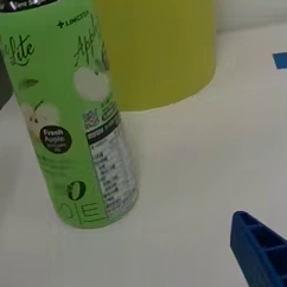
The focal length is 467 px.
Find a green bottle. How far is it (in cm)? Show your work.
Location: (60, 93)
Edge pixels: (12, 86), (105, 59)
Apparent span = √((105 − 12)² + (86 − 59)²) = 97 px
Real span ≈ 5.9 cm
Distance = focal length × real span ÷ apparent span = 467 × 5.9 ÷ 97 = 28.4 cm
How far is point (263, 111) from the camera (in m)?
0.412
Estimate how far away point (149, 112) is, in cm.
45.4
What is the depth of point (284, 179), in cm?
32.9
